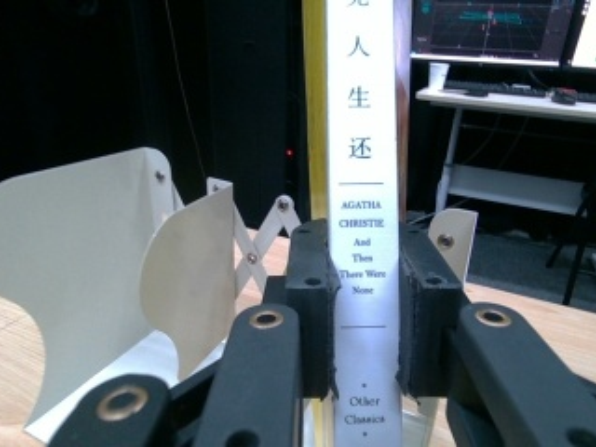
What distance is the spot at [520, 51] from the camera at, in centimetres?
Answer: 156.4 centimetres
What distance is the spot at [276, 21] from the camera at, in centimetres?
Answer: 152.9 centimetres
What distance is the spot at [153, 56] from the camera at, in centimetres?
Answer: 147.7 centimetres
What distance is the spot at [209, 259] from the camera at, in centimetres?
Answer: 31.4 centimetres
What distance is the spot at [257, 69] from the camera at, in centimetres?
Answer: 163.0 centimetres
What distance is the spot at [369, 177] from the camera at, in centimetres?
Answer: 8.4 centimetres
